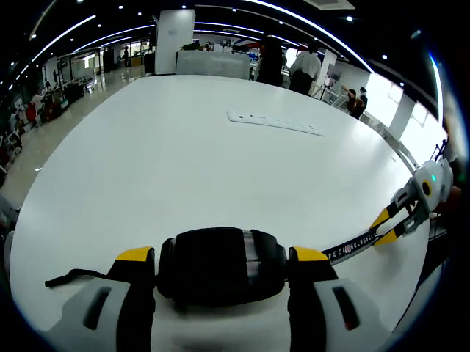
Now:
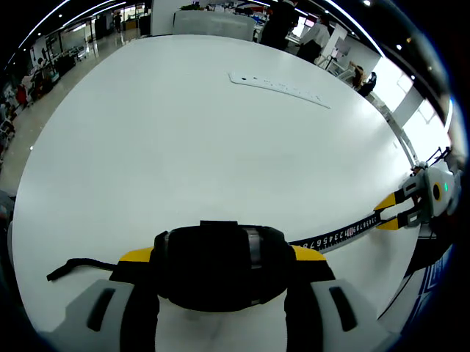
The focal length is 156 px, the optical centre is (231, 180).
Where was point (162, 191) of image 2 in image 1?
[167, 216]
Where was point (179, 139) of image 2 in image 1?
[183, 172]
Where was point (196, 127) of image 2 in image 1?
[198, 161]
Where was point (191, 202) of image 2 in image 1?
[193, 227]
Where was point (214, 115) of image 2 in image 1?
[215, 151]
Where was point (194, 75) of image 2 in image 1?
[196, 115]
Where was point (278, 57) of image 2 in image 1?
[274, 93]
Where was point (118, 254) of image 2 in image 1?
hidden
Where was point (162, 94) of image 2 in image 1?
[167, 131]
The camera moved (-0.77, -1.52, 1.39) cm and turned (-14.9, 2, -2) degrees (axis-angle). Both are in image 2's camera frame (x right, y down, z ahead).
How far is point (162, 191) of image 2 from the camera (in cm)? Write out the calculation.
In image 1: (167, 216)
Lens distortion: too large to triangulate
Estimated depth ≈ 14.7 cm
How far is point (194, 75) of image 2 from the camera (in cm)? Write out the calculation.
In image 1: (196, 115)
Lens distortion: too large to triangulate
Estimated depth ≈ 26.3 cm
